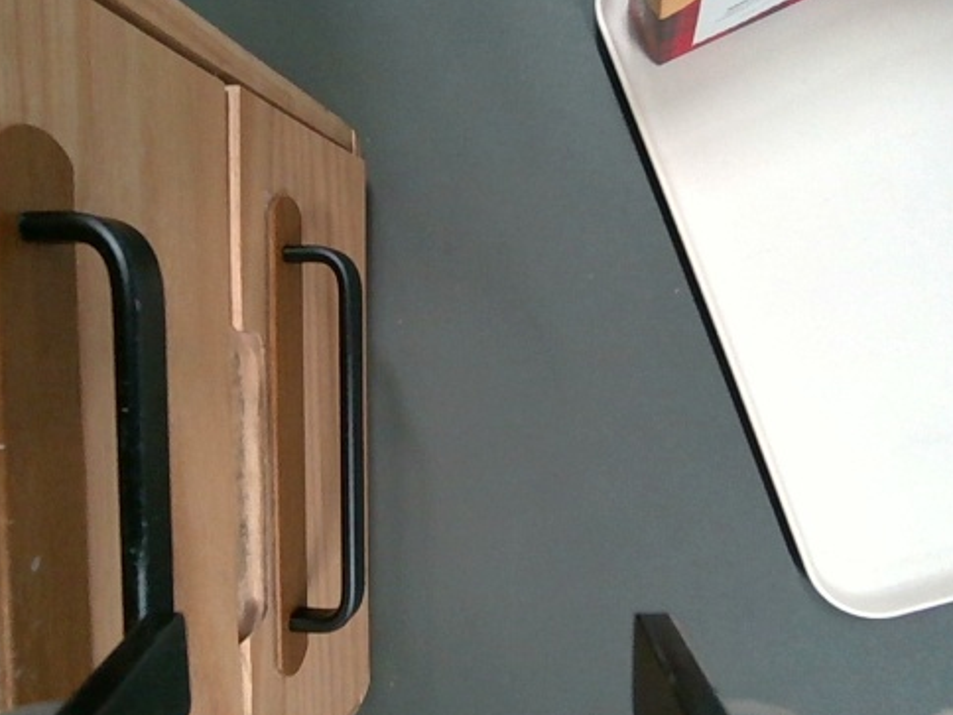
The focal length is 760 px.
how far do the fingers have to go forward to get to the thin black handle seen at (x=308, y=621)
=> 17 centimeters.
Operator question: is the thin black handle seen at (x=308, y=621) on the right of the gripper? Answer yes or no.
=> No.
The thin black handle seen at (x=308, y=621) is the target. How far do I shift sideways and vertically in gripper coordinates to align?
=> Left: 5 centimeters; down: 8 centimeters.
